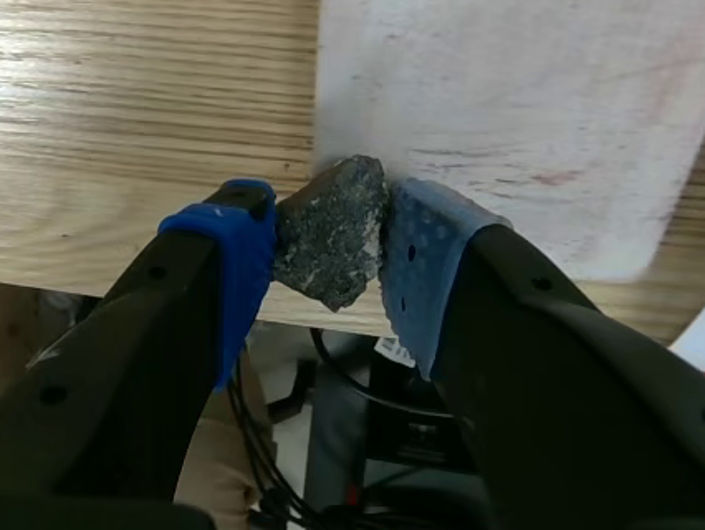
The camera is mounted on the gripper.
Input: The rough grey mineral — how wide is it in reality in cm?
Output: Roughly 2.2 cm
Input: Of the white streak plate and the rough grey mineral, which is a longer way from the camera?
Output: The rough grey mineral
